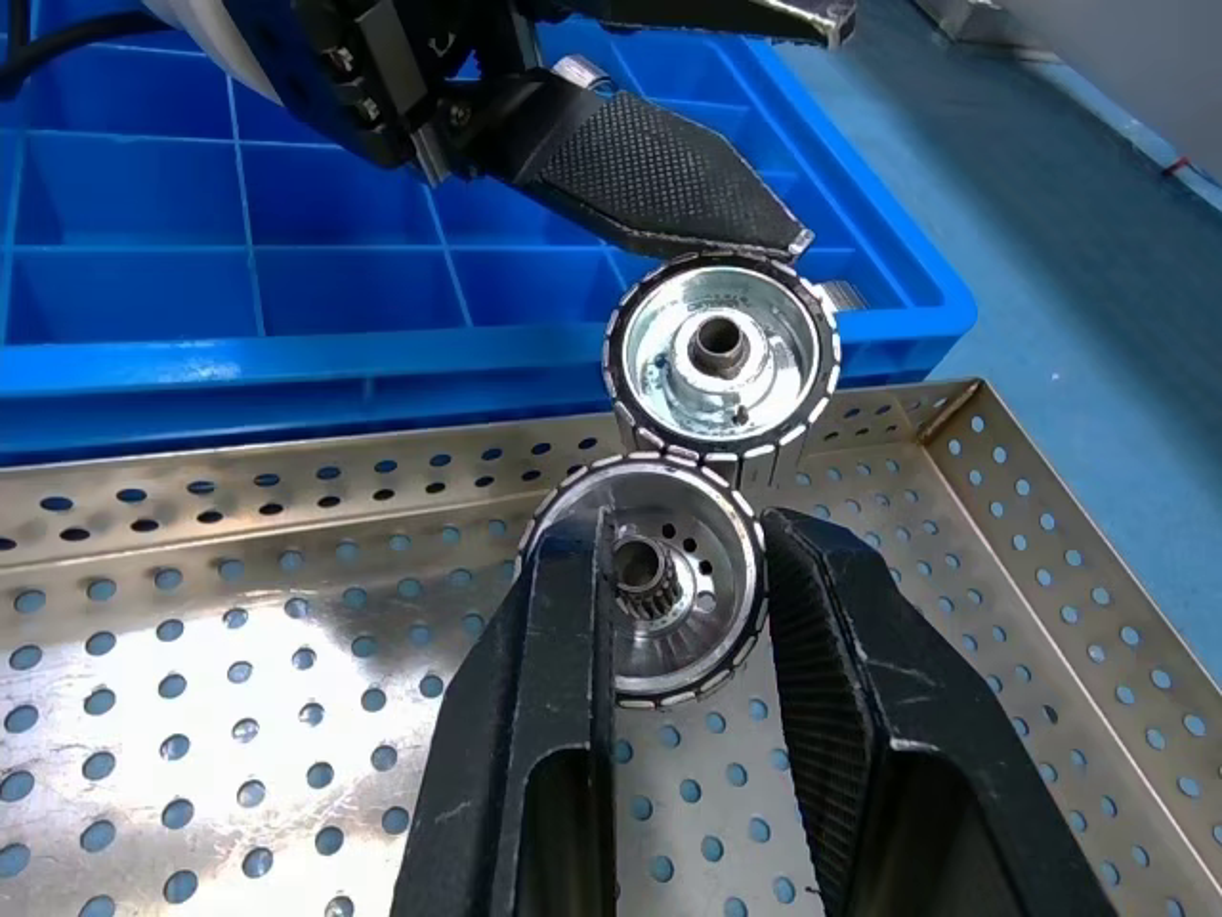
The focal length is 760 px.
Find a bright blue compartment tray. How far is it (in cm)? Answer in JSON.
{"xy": [218, 277], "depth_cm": 21.3}
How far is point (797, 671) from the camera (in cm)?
8.3
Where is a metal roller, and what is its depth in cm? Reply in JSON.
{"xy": [722, 342], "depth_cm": 11.1}
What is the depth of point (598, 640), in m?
0.070
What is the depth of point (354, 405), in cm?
18.6
